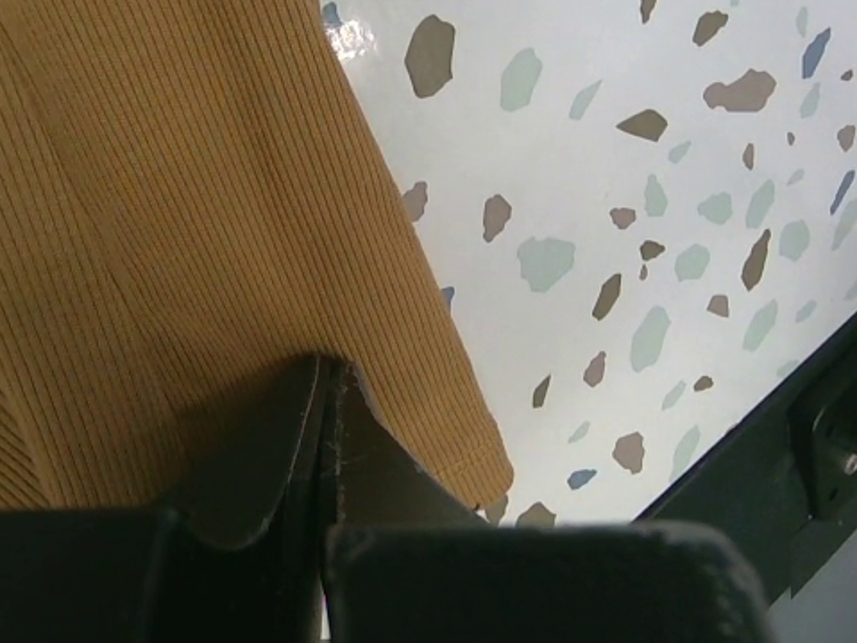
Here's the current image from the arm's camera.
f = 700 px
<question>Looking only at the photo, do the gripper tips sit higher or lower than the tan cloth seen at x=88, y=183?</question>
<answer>lower</answer>
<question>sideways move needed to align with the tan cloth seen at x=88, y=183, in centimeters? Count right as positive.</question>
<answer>-3.9</answer>
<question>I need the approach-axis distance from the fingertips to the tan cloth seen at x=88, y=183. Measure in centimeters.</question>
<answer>0.7</answer>
